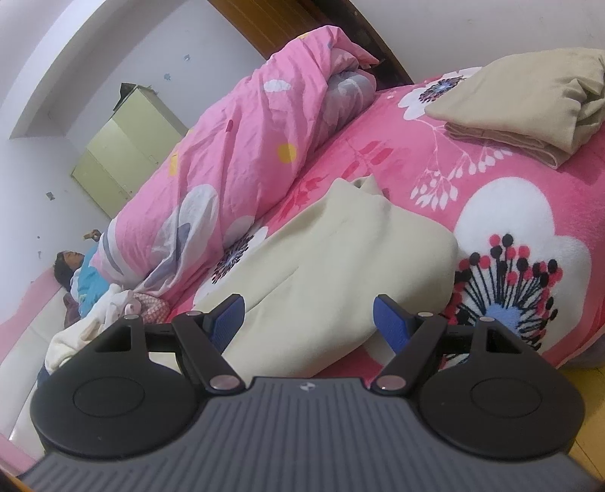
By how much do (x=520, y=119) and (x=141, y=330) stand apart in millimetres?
294

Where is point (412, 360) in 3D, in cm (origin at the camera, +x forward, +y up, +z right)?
(6.4, -3.2, 2.7)

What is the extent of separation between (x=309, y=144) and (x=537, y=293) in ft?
2.099

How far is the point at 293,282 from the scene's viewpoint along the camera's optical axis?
26.6 cm

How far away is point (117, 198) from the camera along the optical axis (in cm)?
208.6

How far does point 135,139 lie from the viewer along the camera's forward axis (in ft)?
6.529

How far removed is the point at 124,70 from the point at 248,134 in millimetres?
2630

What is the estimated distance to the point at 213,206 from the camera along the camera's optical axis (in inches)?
23.53

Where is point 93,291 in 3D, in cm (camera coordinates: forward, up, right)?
(90.2, -23.3, -88.2)

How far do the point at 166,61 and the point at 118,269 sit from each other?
8.111 ft

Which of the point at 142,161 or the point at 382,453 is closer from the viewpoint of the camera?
the point at 382,453

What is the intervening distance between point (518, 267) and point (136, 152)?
2565mm

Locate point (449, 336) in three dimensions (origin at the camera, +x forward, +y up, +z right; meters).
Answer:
(0.079, -0.033, 0.046)

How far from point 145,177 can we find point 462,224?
2469mm

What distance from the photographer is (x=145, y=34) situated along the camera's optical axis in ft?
6.370

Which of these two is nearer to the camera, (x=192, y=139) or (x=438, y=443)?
(x=438, y=443)

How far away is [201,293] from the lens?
0.610 metres

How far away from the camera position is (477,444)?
0.108 feet

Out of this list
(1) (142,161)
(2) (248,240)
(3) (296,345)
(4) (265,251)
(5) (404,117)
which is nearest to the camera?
(3) (296,345)

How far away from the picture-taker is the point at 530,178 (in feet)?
0.619

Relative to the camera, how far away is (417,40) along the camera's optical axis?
1.341 m

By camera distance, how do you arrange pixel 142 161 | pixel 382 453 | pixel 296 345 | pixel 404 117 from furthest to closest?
pixel 142 161
pixel 404 117
pixel 296 345
pixel 382 453

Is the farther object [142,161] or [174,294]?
[142,161]
